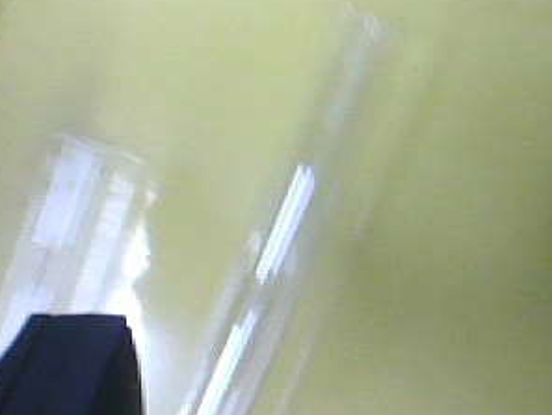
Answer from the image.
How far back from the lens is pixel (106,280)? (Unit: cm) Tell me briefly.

Pixel (106,280) sits about 28.5cm away.

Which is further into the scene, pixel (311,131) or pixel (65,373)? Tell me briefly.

It's pixel (311,131).

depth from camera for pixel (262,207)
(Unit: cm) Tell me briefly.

Somewhere near 25.8cm.

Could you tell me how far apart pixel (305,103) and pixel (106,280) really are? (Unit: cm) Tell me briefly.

Approximately 8.4cm.

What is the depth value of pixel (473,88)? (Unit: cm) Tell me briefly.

Its depth is about 22.4cm.

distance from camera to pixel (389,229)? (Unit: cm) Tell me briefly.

It's roughly 23.4cm from the lens.

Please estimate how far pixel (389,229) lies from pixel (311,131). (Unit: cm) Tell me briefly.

About 3.7cm apart.

